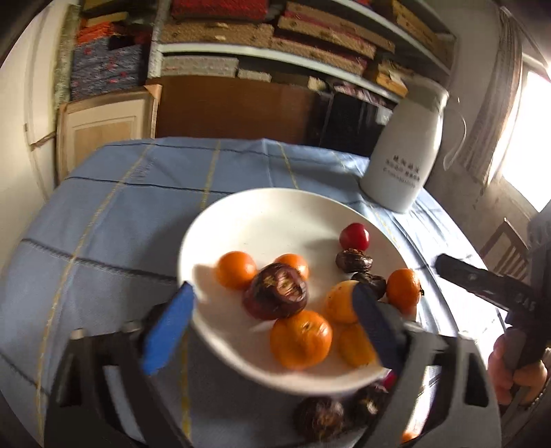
> Find a red plum. Give the pixel, then the depth in inches.
<353, 236>, 9.5in
> Please report the distance between the lens and the white plate seen at <261, 220>. Measure in inches. Reply in plain English.
In this image, the depth of the white plate seen at <261, 220> is roughly 10.6in.
> Point to the tall white jug.
<406, 151>
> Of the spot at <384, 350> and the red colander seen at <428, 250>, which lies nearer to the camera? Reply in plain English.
There isn't a red colander in this view.
